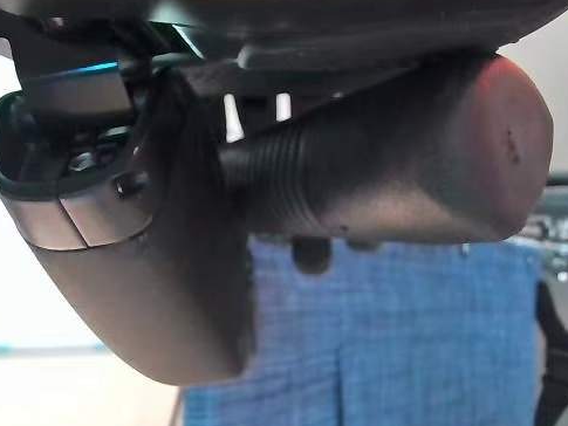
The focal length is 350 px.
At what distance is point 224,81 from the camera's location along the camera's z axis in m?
0.082

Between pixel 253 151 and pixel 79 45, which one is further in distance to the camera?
pixel 253 151

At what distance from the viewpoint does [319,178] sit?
0.070 m

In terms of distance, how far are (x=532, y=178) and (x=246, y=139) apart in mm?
57

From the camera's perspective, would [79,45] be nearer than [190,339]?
Yes

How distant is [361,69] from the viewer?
6.8 cm

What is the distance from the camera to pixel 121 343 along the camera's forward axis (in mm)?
76

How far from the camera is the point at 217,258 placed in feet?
0.242

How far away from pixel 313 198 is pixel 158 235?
0.031 metres

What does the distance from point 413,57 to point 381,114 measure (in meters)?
0.010

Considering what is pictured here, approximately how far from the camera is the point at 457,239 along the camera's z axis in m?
0.064

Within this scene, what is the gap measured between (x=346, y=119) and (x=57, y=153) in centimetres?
5.1

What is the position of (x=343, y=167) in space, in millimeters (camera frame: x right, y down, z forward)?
(11, -8, 66)

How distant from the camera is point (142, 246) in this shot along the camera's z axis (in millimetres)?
57

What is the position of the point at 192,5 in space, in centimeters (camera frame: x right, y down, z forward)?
(-1.1, -2.6, 4.3)

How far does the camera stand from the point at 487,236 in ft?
0.205

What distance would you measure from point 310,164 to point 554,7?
43 millimetres

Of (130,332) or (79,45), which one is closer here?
(79,45)

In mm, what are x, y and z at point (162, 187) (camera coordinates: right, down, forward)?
(-20, -4, 57)

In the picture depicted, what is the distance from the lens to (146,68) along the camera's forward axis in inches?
2.33

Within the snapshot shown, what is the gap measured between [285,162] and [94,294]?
4.5cm
